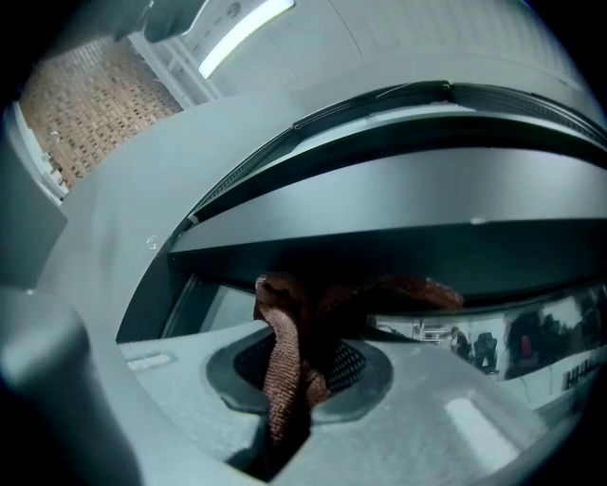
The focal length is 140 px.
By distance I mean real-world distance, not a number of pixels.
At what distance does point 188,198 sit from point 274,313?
1.428 ft

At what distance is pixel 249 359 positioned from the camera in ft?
0.204

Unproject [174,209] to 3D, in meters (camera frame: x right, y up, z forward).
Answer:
(-0.352, 0.093, 0.302)

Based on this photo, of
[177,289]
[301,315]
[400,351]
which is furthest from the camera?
[177,289]

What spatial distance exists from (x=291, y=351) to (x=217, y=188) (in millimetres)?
446

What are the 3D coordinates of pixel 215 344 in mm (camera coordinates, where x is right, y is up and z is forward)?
(-45, -51, 57)

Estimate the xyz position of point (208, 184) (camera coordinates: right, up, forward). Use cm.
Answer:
(-30.5, 18.6, 38.4)

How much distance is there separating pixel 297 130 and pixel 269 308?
2.859 ft

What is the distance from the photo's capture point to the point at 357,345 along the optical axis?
6.5 centimetres

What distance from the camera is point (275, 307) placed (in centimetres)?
8.8

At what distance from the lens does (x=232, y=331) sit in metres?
0.070

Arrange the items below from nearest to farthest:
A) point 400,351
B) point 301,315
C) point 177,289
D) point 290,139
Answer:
point 400,351
point 301,315
point 177,289
point 290,139

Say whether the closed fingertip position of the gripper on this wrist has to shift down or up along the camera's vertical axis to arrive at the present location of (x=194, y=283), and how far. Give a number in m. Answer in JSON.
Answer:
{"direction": "down", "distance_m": 0.052}

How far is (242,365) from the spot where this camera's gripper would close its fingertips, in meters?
0.057

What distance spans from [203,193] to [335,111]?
0.683 metres

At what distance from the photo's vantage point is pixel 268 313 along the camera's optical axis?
8.7 centimetres

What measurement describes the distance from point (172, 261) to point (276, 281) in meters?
0.357

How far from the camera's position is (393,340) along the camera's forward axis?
63 millimetres

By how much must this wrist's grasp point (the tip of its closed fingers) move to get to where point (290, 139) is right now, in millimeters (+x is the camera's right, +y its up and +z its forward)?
(-66, 580, 522)

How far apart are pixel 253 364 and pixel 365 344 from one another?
63 millimetres

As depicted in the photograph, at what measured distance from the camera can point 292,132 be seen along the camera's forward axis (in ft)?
2.121

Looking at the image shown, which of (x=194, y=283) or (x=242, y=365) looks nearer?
(x=242, y=365)

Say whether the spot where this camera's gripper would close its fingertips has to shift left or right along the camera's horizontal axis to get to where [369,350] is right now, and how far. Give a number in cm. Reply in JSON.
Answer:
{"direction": "right", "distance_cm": 3.9}

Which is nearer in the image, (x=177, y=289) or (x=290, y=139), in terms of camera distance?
(x=177, y=289)

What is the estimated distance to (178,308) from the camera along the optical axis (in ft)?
0.918

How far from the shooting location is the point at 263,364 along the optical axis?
0.072 m
